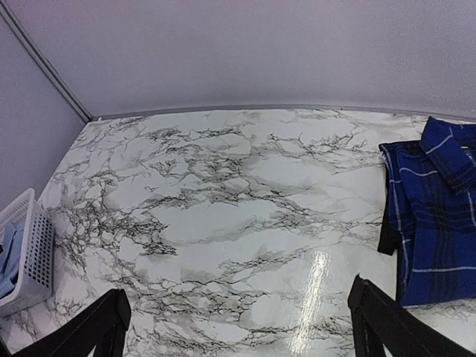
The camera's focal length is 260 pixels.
Q1. If the goal is to close the gap to the collar, should the gripper travel up or down in the image?
A1. Up

Q2. Horizontally in the image, which side of the gripper is the collar on?
A2. Right

Q3. Going sideways, which direction moves the gripper toward the dark navy plaid shirt seen at column 432, row 170: right or left?
A3. Right

